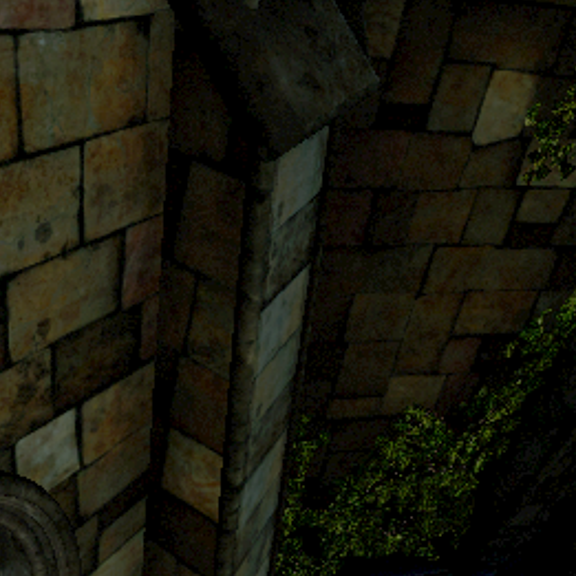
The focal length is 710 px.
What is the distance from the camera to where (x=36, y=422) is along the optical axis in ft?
10.2

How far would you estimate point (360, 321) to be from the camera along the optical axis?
5.88 meters

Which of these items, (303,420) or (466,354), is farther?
(466,354)

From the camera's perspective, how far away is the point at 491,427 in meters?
6.75

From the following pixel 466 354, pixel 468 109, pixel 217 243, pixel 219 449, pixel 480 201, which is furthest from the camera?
pixel 466 354

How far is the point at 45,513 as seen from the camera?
3319mm

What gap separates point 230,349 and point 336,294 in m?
2.29

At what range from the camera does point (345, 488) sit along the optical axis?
6622 millimetres

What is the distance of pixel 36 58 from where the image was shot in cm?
239

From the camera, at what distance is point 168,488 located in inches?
164

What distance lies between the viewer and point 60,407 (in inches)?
127

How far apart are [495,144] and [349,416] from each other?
8.42 feet

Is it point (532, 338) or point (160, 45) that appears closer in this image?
point (160, 45)

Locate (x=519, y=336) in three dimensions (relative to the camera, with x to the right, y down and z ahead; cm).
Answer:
(203, 47, 654)

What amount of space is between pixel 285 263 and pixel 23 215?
1372 millimetres

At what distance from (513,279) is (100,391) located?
402 centimetres

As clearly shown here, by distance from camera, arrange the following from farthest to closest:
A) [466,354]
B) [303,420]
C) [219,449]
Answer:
[466,354], [303,420], [219,449]

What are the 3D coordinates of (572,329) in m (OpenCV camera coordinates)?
(2.50, 0.41, 6.59)

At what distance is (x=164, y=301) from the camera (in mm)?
3558

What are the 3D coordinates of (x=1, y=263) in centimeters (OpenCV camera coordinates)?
(-108, -9, 258)

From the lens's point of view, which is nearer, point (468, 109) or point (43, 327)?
point (43, 327)

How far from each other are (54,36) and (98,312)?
48.8 inches

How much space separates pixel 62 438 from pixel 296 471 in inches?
140
